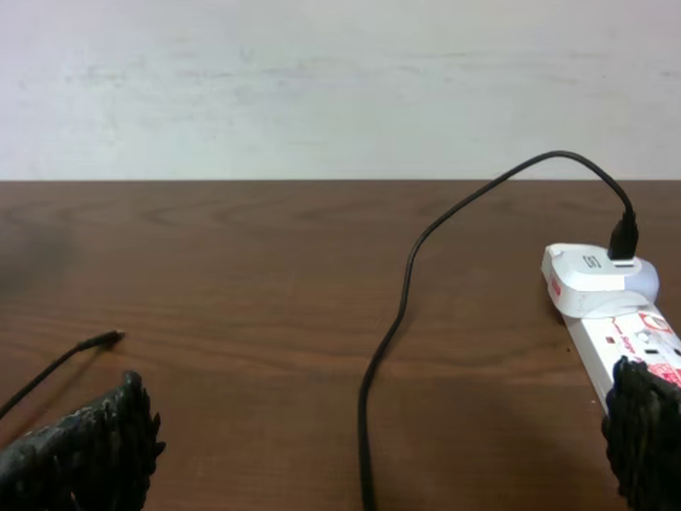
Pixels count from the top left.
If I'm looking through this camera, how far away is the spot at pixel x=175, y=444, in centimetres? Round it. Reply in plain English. Looking through the camera, the spot at pixel x=175, y=444 is about 29 cm away.
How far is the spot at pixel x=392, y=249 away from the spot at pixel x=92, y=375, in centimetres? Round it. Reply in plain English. The spot at pixel x=92, y=375 lies at a distance from the spot at pixel x=392, y=249 of about 28 cm.
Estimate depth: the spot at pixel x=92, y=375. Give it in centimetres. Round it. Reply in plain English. The spot at pixel x=92, y=375 appears at a camera distance of 35 cm.
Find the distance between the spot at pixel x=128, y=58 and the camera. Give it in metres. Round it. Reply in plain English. The distance from the camera to the spot at pixel x=128, y=58 is 0.58 m.
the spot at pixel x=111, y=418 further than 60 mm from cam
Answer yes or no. yes
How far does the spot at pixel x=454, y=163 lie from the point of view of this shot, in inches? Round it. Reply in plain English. Seen from the camera, the spot at pixel x=454, y=163 lies at a depth of 23 in.
